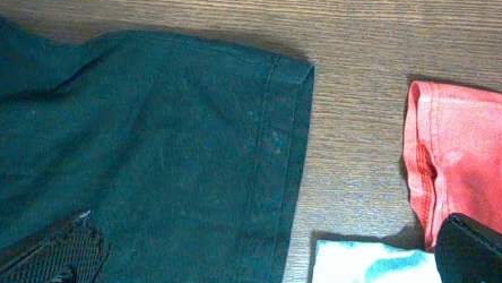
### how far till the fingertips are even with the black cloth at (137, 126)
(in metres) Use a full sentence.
Measured along the approach axis, the fingertips are short of the black cloth at (137, 126) by 0.145 metres.

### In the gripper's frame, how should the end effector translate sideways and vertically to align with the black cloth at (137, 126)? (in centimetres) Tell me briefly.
Move 8.9 centimetres left and 5.0 centimetres down.

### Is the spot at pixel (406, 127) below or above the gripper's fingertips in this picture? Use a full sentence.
The spot at pixel (406, 127) appears above the gripper's fingertips in the picture.

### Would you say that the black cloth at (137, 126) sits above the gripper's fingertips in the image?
Yes.

